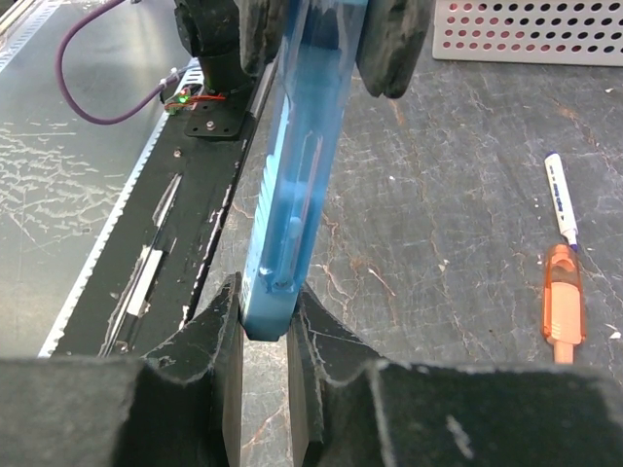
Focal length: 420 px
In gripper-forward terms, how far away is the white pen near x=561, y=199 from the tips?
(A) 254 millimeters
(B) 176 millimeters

B

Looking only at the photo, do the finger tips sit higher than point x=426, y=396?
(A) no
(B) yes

B

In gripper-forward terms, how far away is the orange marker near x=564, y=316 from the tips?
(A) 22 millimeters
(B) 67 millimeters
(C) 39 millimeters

B

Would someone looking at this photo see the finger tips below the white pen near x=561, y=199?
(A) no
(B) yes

B

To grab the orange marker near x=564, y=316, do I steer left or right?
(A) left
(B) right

B

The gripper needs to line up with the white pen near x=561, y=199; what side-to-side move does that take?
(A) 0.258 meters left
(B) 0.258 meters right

B

